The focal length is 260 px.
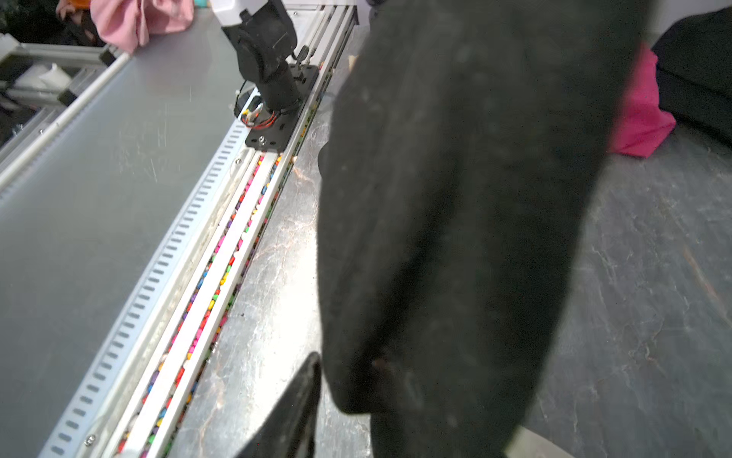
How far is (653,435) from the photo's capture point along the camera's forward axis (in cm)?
22.8

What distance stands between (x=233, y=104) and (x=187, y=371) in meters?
0.423

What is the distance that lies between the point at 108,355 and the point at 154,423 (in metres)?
0.106

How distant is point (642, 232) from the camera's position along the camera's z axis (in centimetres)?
30.6

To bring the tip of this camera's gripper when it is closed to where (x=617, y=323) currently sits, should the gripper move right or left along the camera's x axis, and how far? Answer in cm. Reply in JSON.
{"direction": "right", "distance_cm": 26.2}

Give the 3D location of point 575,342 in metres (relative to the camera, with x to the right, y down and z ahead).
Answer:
(0.216, 0.115, 0.265)

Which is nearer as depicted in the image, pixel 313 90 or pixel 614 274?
pixel 614 274

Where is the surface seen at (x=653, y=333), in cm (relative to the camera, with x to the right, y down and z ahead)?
(29.2, 10.5, 26.1)

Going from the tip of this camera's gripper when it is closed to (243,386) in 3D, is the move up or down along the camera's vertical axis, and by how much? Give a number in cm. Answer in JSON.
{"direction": "down", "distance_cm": 11.6}

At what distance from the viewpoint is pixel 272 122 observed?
44.0 cm

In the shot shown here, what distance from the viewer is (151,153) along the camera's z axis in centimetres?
45.6

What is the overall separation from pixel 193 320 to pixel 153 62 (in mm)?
587

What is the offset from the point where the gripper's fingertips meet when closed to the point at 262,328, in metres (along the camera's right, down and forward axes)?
(-0.126, 0.066, 0.211)

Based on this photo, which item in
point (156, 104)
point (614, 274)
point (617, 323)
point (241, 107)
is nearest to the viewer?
point (617, 323)

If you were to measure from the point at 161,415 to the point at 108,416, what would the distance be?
0.061 m

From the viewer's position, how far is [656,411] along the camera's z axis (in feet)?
0.771

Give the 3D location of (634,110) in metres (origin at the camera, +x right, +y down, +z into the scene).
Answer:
(0.339, -0.133, 0.324)

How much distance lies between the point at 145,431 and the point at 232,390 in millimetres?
98

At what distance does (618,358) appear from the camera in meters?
0.255

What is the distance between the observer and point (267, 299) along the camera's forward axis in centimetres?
32.1

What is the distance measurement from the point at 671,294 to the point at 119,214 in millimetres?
737

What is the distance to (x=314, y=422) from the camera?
0.073 metres

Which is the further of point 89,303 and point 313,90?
point 313,90

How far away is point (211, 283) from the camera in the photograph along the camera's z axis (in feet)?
1.122

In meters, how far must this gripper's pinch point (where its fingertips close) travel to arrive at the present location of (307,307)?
0.231

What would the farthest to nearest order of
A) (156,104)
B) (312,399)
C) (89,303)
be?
1. (156,104)
2. (89,303)
3. (312,399)
